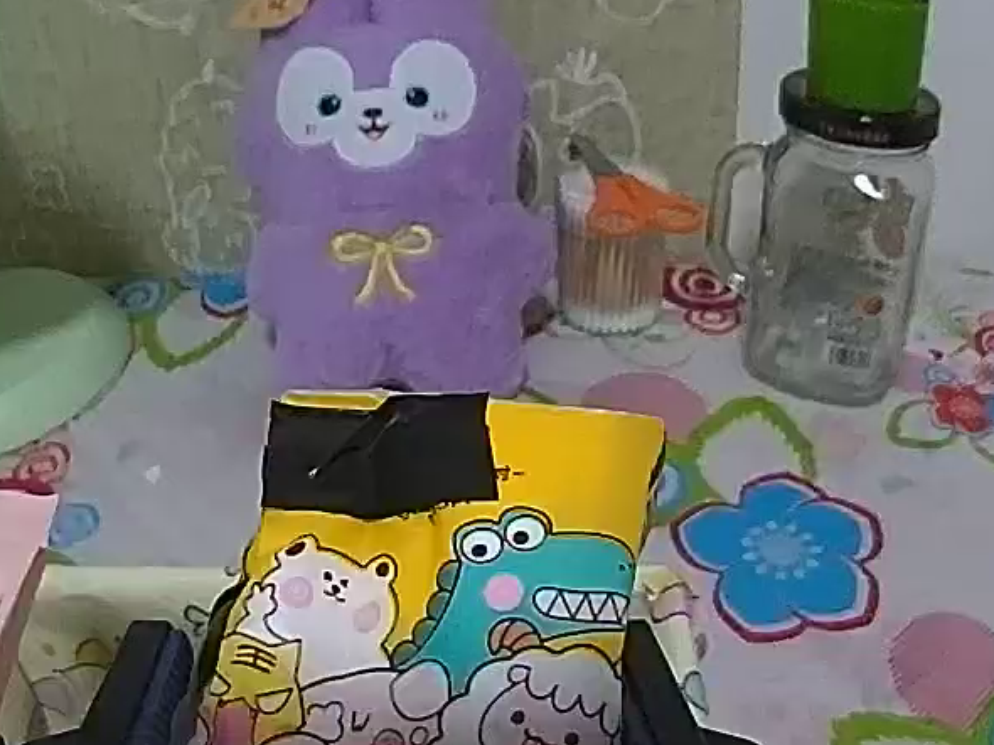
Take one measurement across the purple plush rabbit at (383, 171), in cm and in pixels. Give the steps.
True span ≈ 12.3 cm
Opposite edges: (247, 181), (516, 162)
Apparent span = √((516 - 247)² + (181 - 162)²) = 270 px
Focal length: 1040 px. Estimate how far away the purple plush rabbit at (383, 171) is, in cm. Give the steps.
Depth = focal length × true span / apparent span = 1040 × 12.3 / 270 = 47.4 cm
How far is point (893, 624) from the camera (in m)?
0.337
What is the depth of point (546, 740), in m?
0.097
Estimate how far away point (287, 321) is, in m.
0.462
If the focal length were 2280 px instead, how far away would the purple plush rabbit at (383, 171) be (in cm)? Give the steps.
Depth = focal length × true span / apparent span = 2280 × 12.3 / 270 = 103.9 cm
